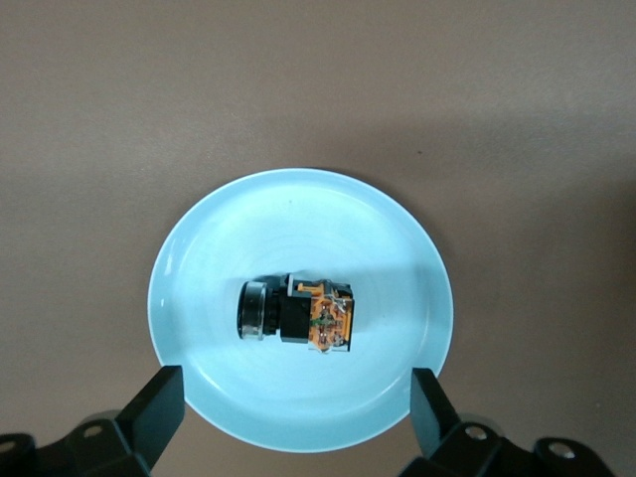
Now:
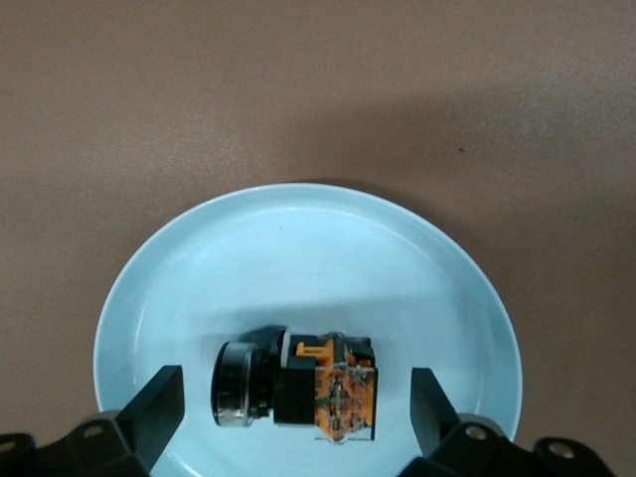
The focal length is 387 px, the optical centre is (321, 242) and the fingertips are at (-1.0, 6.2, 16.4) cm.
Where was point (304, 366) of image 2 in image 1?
[304, 296]
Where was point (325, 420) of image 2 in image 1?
[316, 336]
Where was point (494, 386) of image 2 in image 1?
[434, 323]
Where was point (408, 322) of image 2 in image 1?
[378, 274]
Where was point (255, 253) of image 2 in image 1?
[270, 218]
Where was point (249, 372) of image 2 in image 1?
[264, 301]
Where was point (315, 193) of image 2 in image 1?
[316, 176]
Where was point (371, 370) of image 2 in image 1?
[349, 300]
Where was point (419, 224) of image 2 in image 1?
[389, 203]
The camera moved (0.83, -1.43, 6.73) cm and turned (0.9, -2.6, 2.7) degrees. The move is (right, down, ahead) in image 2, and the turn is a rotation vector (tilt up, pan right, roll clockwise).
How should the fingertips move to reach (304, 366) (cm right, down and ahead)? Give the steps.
Same point in image 1: (304, 296)
Lens distortion: small
Without the rotation = (304, 296) rotated by (-0.9, 2.6, -2.7) degrees = (324, 302)
Parallax in y = 302 - 366 = -64 px
Pixels from centre = 302 - 242 = 60 px
Depth = (focal length × move down - pixels from centre × move ahead) / parallax = (387 × (-1.43) - 60 × 6.73) / (-64) = (-553.41 - 403.8) / (-64) = -957.21 / (-64) = 15.0 cm
Right of the camera = (x - centre x) × depth / focal length = (304 - 321) × 15.0 / 387 = -0.7 cm
Down from the camera = (y - centre y) × depth / focal length = (366 - 242) × 15.0 / 387 = 4.8 cm
From the fingertips = (right, down, depth) - fingertips = (-0.7, 4.8, 15.0) - (-1.0, 6.2, 16.4) = (0.3, -1.4, -1.4) cm
If I closed now, would that point be between the fingertips? maybe
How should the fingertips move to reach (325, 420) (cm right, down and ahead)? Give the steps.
Same point in image 1: (316, 336)
Lens distortion: small
Without the rotation = (316, 336) rotated by (-0.9, 2.6, -2.7) degrees = (338, 342)
Parallax in y = 342 - 420 = -78 px
Pixels from centre = 342 - 242 = 100 px
Depth = (focal length × move down - pixels from centre × move ahead) / parallax = (387 × (-1.43) - 100 × 6.73) / (-78) = (-553.41 - 673) / (-78) = -1226.41 / (-78) = 15.7 cm
Right of the camera = (x - centre x) × depth / focal length = (325 - 321) × 15.7 / 387 = 0.2 cm
Down from the camera = (y - centre y) × depth / focal length = (420 - 242) × 15.7 / 387 = 7.2 cm
From the fingertips = (right, down, depth) - fingertips = (0.2, 7.2, 15.7) - (-1.0, 6.2, 16.4) = (1.2, 1.0, -0.7) cm
If I closed now, would that point be between the fingertips? maybe
